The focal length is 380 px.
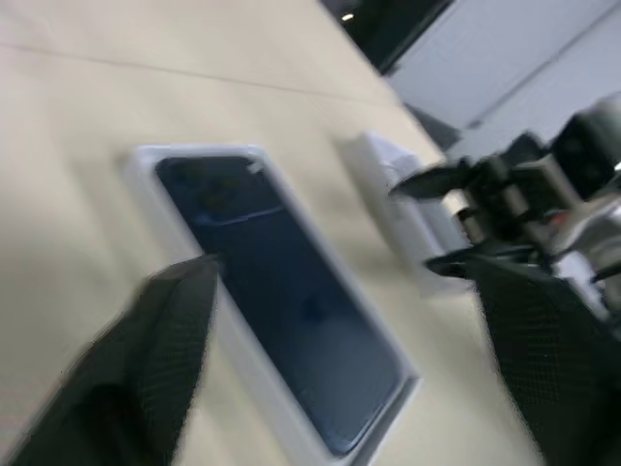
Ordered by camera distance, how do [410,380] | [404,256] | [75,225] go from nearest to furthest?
[75,225]
[410,380]
[404,256]

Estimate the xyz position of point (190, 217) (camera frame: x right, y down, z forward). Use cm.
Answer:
(-5.8, -0.8, 18.2)

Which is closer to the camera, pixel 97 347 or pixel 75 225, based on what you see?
pixel 97 347

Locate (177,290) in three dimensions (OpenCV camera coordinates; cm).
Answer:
(-2.6, 1.1, 7.4)

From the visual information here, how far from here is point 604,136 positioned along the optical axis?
0.633 ft

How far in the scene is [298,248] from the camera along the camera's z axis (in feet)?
0.754

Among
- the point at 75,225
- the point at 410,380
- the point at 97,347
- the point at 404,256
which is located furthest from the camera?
the point at 404,256

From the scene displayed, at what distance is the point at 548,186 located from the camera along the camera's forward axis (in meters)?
0.225

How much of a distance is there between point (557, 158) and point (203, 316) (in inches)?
8.82

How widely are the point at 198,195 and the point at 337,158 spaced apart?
210mm

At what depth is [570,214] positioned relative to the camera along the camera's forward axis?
0.224 meters

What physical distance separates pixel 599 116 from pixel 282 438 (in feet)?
0.735

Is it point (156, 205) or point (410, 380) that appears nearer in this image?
point (156, 205)

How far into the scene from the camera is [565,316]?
0.066m

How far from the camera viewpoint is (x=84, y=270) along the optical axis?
0.154m

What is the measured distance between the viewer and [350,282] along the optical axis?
25.0 cm

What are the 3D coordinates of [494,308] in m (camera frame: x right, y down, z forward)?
(0.042, 0.017, 0.087)

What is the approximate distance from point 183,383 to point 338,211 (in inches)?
10.08

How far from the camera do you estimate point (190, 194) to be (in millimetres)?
191

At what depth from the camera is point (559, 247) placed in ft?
0.753

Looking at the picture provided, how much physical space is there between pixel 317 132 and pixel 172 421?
346 millimetres

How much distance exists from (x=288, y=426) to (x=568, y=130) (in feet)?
0.696

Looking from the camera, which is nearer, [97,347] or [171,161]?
[97,347]
